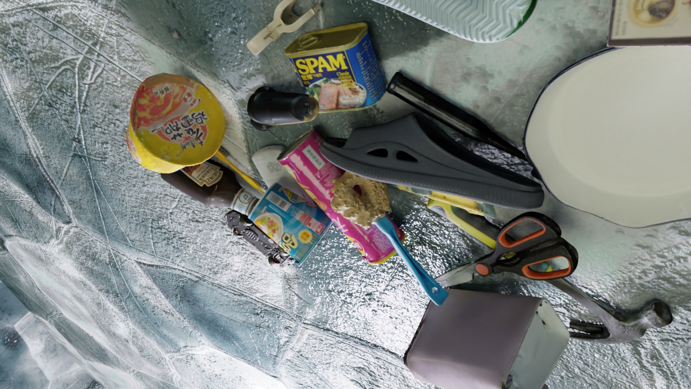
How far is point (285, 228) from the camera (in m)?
0.71
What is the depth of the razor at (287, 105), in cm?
62.8
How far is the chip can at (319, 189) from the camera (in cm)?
71.6
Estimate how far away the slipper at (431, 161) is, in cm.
58.2
